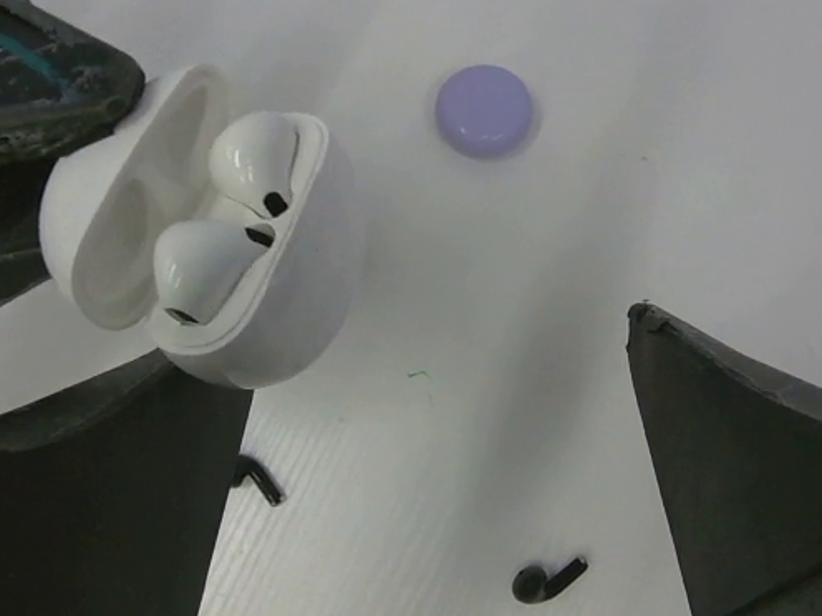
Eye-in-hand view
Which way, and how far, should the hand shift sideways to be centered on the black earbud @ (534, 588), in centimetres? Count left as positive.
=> -3.6
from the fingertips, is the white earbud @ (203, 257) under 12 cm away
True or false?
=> True
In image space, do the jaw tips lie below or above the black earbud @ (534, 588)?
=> Above
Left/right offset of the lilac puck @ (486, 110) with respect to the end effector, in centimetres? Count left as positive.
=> -2.0
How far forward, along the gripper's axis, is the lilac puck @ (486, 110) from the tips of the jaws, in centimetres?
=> 17.2
